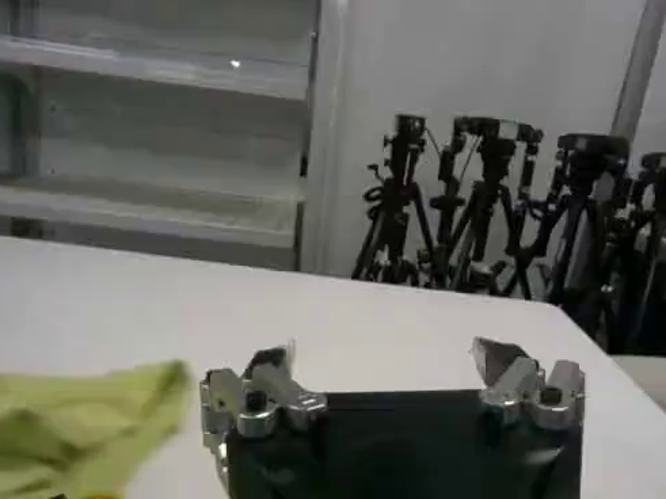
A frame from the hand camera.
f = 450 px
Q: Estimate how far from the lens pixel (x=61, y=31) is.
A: 1.45 metres
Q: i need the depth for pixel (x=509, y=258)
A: 1.39 metres
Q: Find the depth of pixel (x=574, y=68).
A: 1.52 metres
